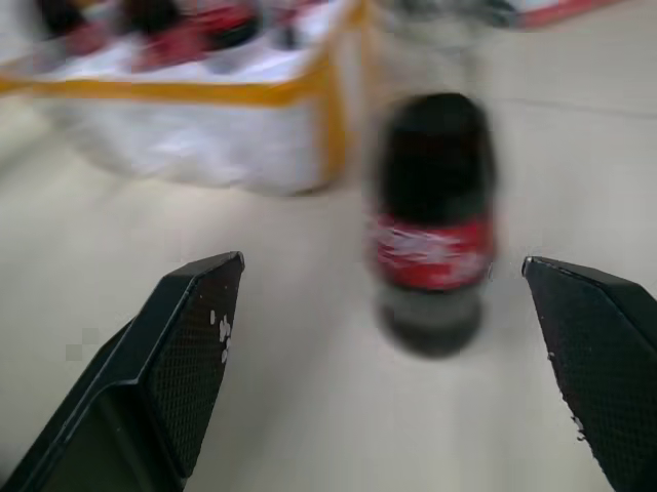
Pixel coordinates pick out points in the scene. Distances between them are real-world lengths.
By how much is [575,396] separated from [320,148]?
0.779 feet

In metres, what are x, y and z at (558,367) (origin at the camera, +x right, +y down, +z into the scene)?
(0.050, 0.026, 0.085)

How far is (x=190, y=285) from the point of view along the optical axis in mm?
72

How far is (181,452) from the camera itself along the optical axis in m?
0.064

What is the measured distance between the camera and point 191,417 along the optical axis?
0.068 metres

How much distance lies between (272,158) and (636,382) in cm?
24.1

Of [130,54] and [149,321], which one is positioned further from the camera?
[130,54]

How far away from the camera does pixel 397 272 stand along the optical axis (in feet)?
0.537

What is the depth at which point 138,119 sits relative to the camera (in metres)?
0.287

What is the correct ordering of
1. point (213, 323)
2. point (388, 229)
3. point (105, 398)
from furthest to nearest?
point (388, 229) → point (213, 323) → point (105, 398)

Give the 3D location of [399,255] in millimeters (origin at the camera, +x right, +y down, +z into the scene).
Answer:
(30, 4, 156)

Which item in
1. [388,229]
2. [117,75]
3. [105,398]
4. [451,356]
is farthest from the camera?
[117,75]

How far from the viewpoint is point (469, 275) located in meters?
0.161

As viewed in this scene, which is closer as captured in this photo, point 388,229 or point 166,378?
point 166,378

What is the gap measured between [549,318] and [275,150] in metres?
0.209

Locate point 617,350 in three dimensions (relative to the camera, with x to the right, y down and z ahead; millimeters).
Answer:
(49, 18, 67)

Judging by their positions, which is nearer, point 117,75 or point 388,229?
point 388,229

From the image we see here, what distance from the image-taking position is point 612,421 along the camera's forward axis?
68 mm

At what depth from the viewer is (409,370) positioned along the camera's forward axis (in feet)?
0.698

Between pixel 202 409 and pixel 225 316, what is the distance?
0.019 meters

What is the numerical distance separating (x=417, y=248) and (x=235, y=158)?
0.180 m

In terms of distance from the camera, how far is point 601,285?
0.240 feet

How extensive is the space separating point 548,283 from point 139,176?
36.0cm
